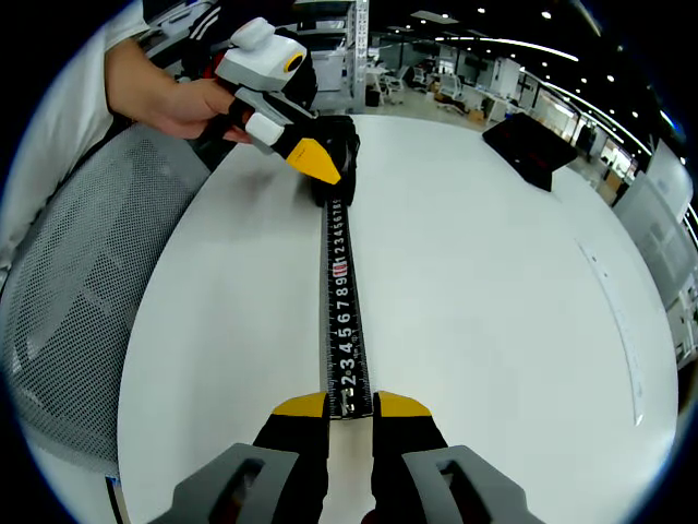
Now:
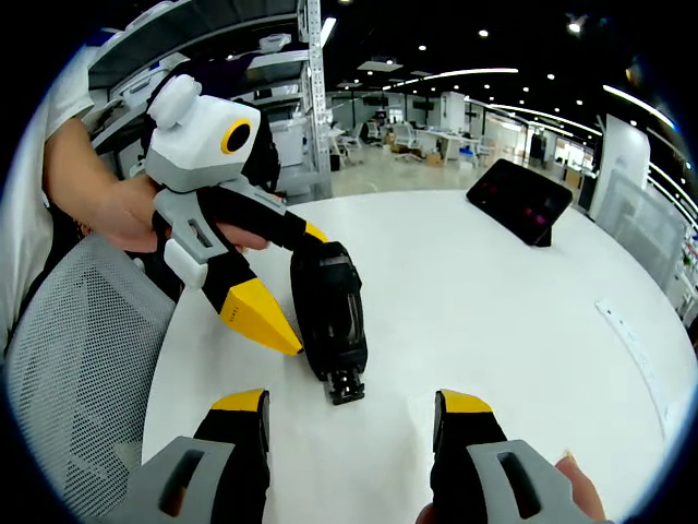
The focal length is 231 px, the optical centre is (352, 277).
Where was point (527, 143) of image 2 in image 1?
[576, 131]
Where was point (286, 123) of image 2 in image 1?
[327, 53]
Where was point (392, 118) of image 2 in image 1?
[440, 68]
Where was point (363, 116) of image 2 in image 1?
[411, 60]
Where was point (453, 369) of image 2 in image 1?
[425, 226]
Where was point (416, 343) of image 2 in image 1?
[399, 205]
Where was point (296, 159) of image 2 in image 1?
[333, 86]
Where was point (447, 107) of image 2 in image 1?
[500, 72]
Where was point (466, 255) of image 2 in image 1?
[463, 169]
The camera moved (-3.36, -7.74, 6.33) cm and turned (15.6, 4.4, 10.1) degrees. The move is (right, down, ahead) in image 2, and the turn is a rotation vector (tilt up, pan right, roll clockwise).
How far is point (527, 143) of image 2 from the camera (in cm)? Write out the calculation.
Same point in image 1: (576, 131)
Lens distortion: too large to triangulate
Estimated depth ~ 352.7 cm
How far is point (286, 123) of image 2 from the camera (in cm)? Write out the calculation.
Same point in image 1: (327, 53)
Lens distortion: too large to triangulate
Estimated depth ~ 91.2 cm
